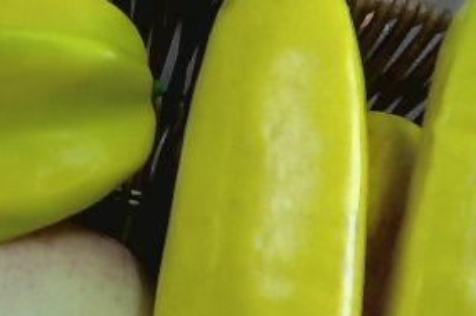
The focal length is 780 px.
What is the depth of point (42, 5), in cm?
17.8
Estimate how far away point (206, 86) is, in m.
0.16
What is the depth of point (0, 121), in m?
0.17
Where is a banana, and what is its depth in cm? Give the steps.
Position in the image: (259, 286)
Edges: (167, 238), (363, 260)
Span in the image = √((363 - 167)² + (260 - 238)²) = 197 px
Physical span ≈ 3.6 cm
Distance = focal length × physical span / span in the image = 780 × 3.6 / 197 = 14.3 cm
